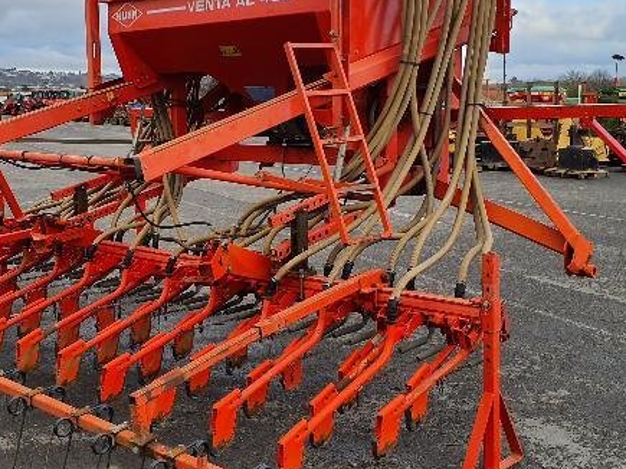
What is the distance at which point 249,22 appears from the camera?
4.67 metres

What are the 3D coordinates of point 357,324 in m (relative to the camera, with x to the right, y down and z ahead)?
(0.21, 0.42, 4.23)

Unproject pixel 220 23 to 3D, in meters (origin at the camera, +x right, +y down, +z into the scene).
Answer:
(-0.51, -1.17, 4.79)

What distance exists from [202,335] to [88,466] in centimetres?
219

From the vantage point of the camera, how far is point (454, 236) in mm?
4455

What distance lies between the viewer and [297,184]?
13.7 ft

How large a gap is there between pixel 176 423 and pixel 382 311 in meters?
1.33

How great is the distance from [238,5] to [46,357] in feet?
8.63

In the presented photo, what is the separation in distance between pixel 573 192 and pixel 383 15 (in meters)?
11.7

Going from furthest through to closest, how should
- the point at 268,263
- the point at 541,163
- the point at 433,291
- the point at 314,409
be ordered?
the point at 541,163 → the point at 433,291 → the point at 268,263 → the point at 314,409

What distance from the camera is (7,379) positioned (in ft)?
12.3

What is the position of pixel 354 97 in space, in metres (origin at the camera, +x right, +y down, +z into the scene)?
(0.23, -0.77, 4.90)

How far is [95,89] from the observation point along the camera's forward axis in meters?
5.53

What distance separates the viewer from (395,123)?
458cm

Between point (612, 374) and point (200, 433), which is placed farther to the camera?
point (612, 374)

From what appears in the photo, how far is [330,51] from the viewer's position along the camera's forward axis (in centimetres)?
434

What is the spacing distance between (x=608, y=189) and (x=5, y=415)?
13401 millimetres

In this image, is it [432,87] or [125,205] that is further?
[125,205]

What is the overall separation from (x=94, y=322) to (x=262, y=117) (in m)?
3.31

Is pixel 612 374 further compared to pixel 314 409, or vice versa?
pixel 612 374

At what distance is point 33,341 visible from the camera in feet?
14.9

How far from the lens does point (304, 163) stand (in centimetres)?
519

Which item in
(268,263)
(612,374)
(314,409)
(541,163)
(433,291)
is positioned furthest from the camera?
(541,163)
